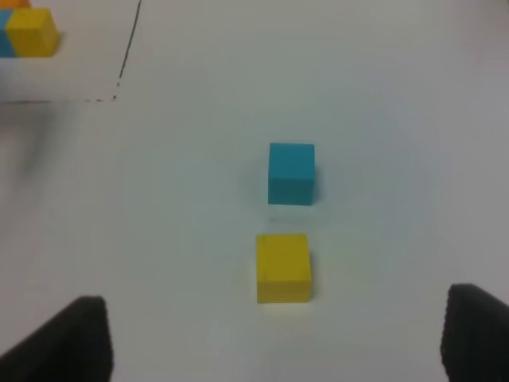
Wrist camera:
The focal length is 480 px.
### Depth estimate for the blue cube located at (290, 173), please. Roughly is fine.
~41 centimetres

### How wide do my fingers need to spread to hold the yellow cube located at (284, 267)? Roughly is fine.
~4 centimetres

